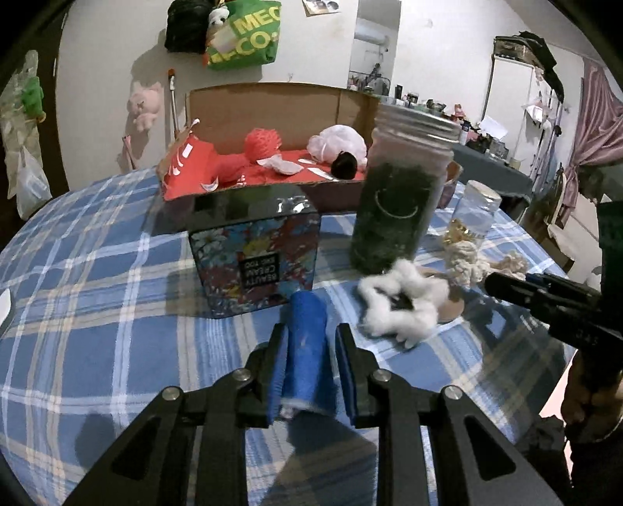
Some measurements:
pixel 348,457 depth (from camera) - 8.7 centimeters
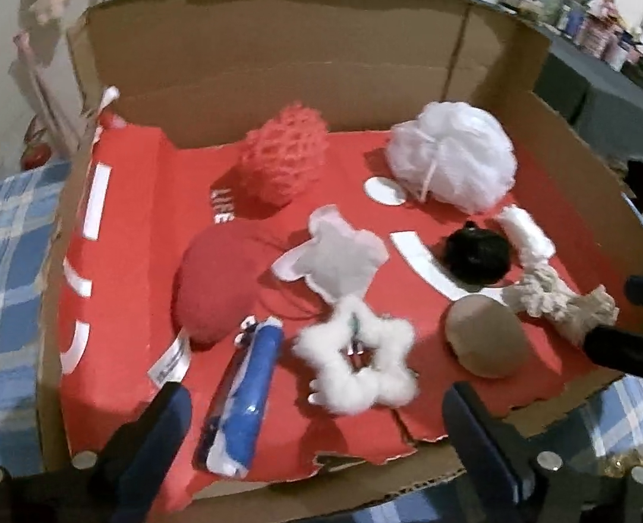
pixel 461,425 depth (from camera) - 8.9 centimeters
